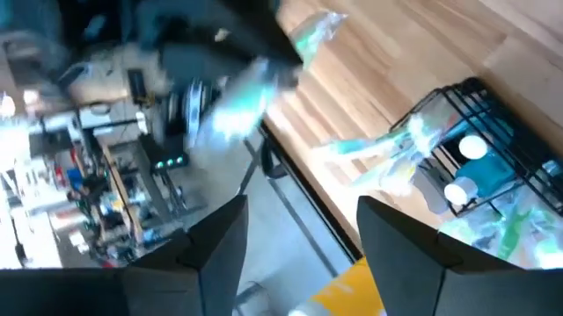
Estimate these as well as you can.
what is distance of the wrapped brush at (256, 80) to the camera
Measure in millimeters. The estimated depth of the wrapped brush at (256, 80) from the camera is 148 millimeters.
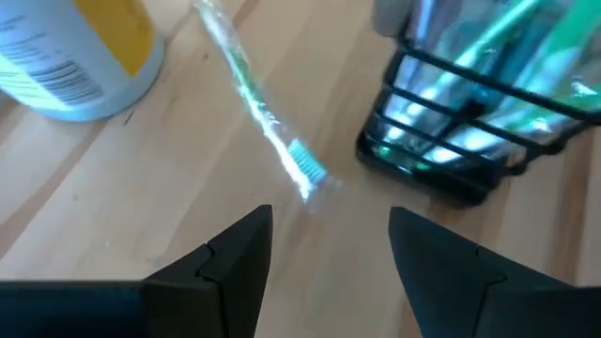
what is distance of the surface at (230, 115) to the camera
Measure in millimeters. The estimated depth of the surface at (230, 115) from the camera is 216 millimeters.
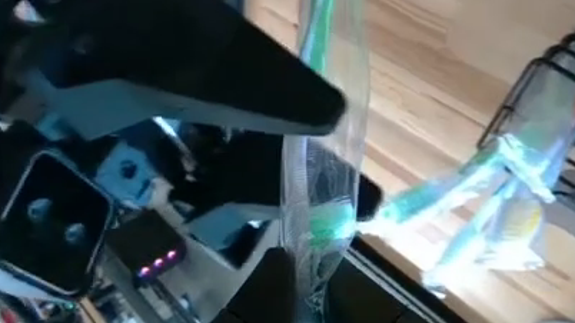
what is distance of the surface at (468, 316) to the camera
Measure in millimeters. The estimated depth of the surface at (468, 316) from the camera is 519 millimeters.
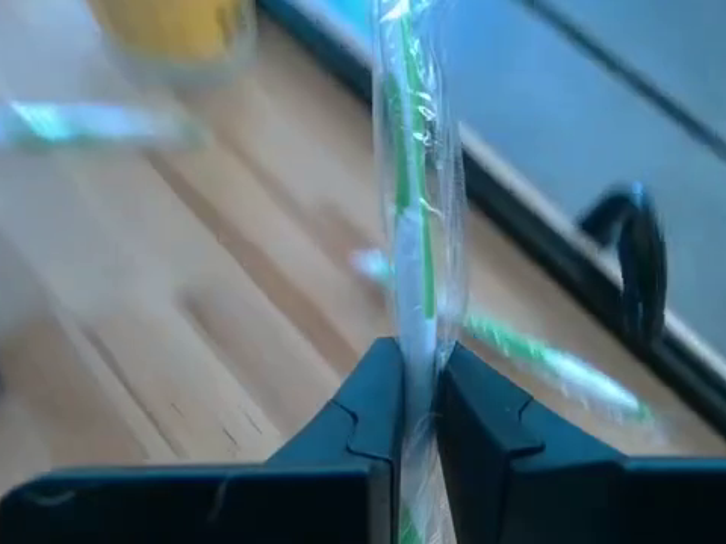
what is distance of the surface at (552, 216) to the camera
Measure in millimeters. The estimated depth of the surface at (552, 216) from the camera is 308 millimeters.
